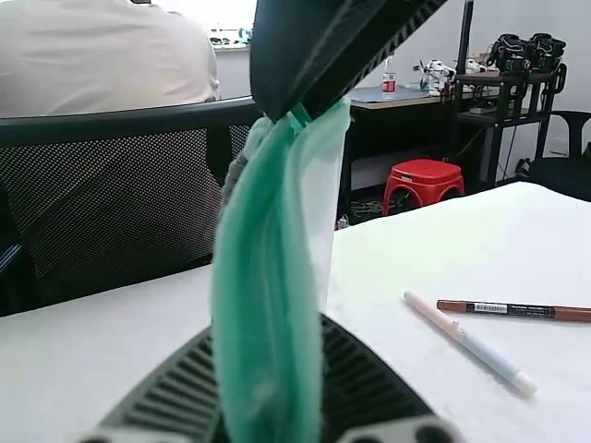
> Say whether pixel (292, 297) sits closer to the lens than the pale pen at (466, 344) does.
Yes
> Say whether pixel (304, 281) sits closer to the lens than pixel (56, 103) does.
Yes
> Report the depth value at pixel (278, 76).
110 mm
